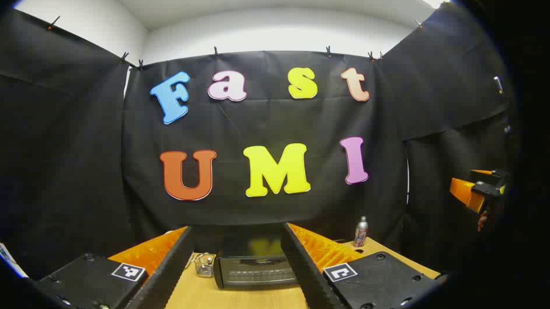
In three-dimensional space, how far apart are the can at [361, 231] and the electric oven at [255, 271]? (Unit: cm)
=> 50.5cm
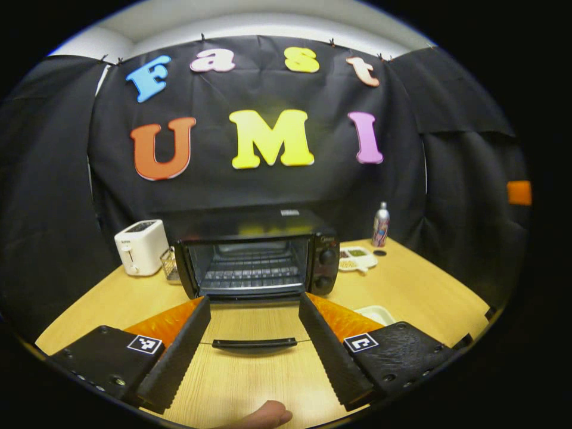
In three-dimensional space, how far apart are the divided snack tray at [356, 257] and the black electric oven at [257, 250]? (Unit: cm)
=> 30.6cm
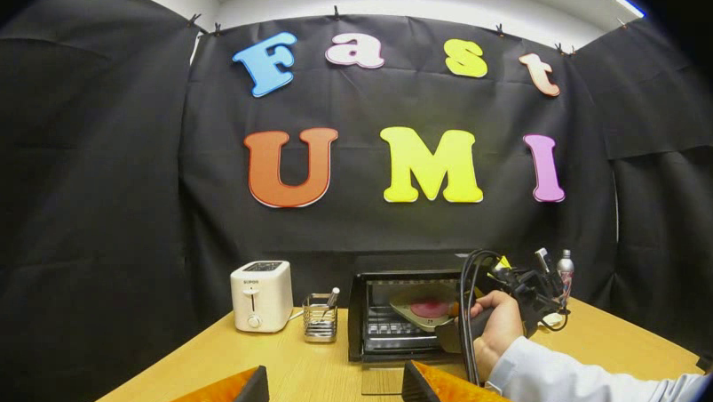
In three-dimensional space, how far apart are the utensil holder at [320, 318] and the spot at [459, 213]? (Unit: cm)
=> 56.6cm
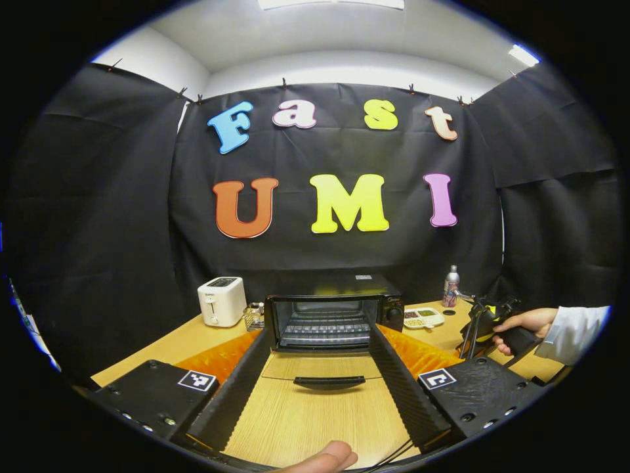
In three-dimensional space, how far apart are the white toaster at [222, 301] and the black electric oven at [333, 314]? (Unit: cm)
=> 34.9cm
